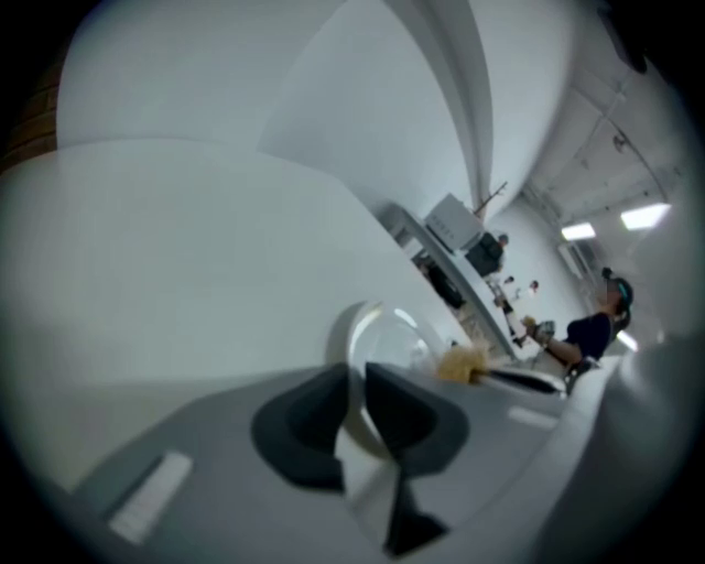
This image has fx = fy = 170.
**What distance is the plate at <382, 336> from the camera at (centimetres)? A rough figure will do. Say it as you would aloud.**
fourteen centimetres

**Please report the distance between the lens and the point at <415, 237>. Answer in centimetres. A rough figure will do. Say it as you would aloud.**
eighty-seven centimetres

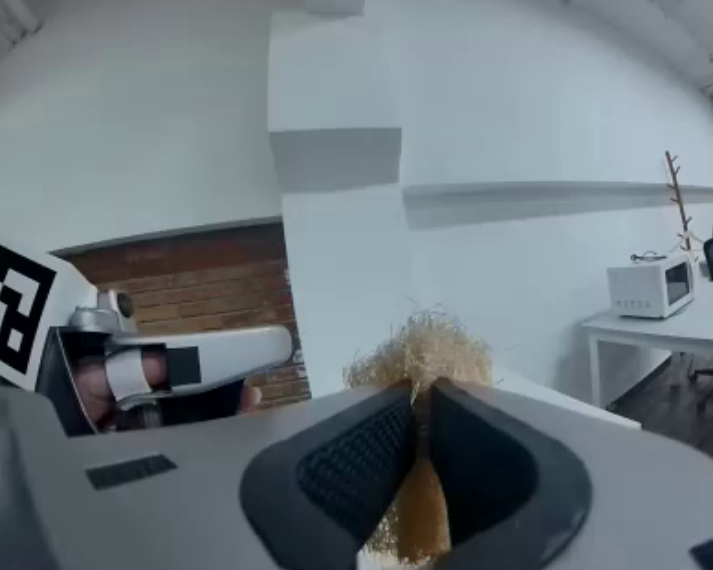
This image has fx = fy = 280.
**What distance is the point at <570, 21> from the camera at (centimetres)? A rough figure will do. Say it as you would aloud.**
one hundred seven centimetres

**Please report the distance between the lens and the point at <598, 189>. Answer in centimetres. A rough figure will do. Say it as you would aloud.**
one hundred twenty centimetres

